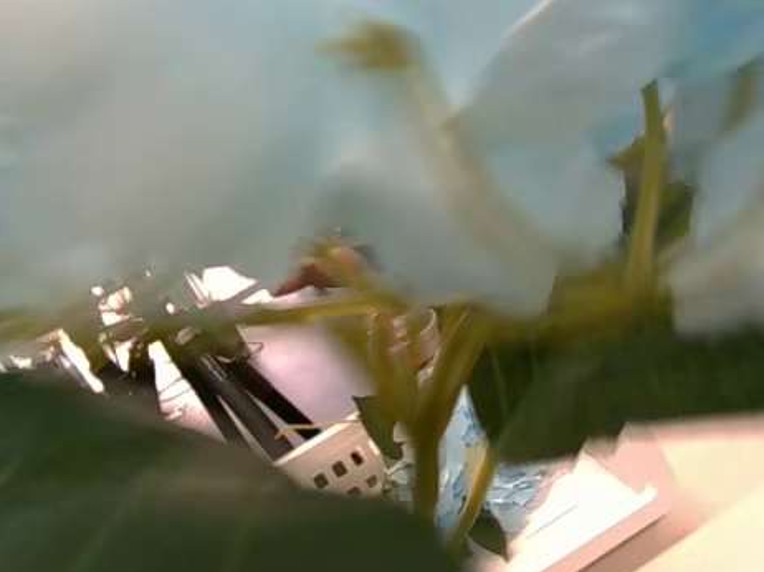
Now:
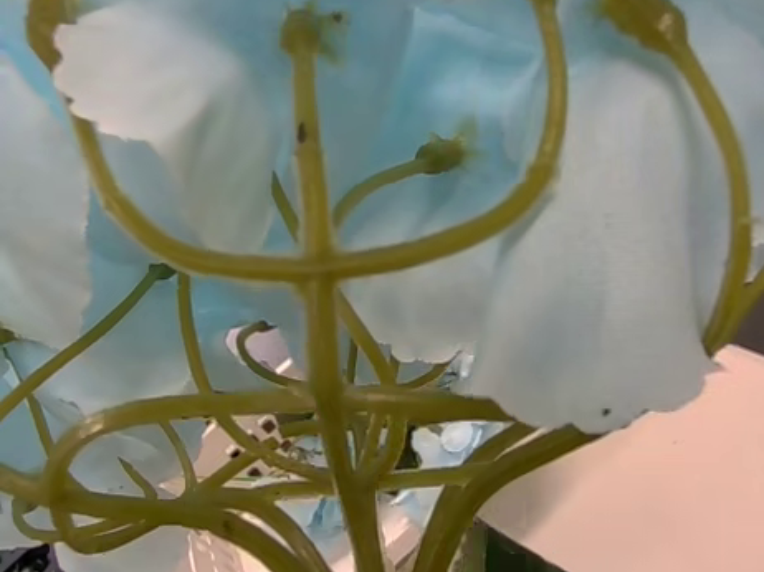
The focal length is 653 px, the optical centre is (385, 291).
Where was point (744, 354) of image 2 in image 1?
out of view
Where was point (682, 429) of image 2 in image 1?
out of view
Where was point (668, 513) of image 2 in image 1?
out of view
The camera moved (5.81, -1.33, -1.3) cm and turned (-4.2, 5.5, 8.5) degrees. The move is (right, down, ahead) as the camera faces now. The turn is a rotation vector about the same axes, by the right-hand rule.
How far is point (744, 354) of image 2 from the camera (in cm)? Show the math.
Same point in image 1: out of view, so can't triangulate
Depth by eye ~ 56.1 cm
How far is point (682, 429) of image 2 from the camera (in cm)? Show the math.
Same point in image 1: out of view, so can't triangulate
Depth by eye ~ 53.7 cm
